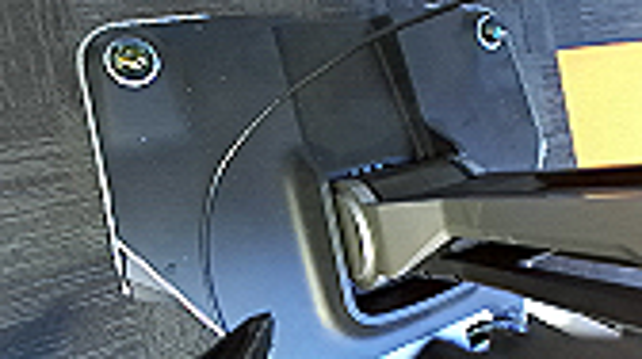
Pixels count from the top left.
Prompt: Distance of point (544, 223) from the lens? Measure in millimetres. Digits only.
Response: 222

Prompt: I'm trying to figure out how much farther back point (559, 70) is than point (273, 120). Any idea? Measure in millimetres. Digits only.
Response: 607

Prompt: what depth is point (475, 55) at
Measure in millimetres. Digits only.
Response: 555

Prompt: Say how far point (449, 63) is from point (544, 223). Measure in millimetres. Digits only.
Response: 387

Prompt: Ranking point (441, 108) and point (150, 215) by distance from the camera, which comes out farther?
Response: point (441, 108)

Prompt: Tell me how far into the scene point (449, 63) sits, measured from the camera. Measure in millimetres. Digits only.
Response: 535

